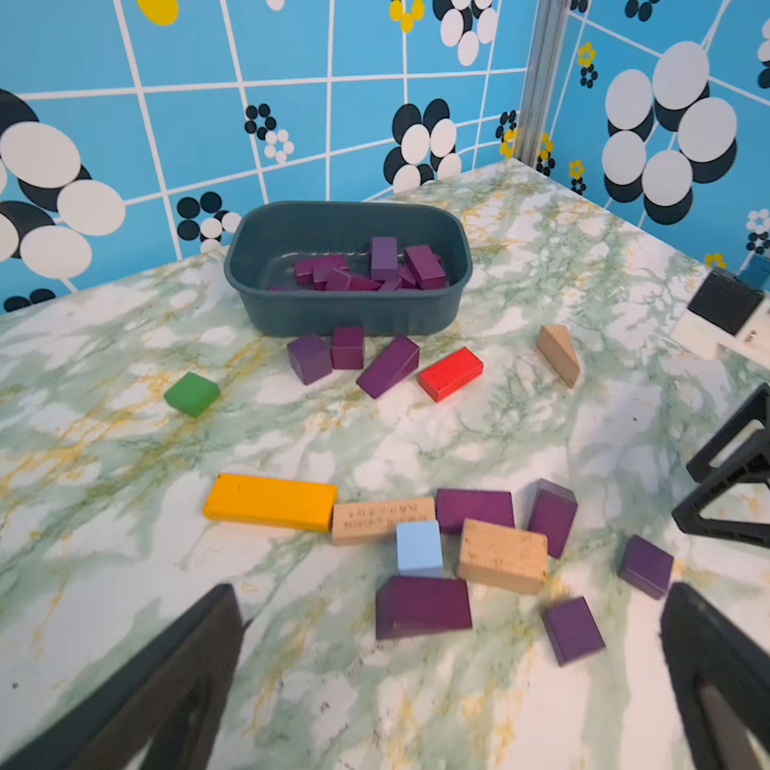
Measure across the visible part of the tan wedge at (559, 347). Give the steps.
Real size ≈ 6.0 cm
Edges: (543, 327), (580, 373)
Apparent size = √((580 − 543)² + (373 − 327)²) = 59 px
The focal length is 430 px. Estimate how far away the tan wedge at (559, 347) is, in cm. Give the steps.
Depth = focal length × real size ÷ apparent size = 430 × 6.0 ÷ 59 = 43.7 cm
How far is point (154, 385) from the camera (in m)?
0.40
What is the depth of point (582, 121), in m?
0.75
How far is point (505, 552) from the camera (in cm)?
29.8
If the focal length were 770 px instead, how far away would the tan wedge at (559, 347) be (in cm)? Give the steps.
Depth = focal length × real size ÷ apparent size = 770 × 6.0 ÷ 59 = 78.3 cm
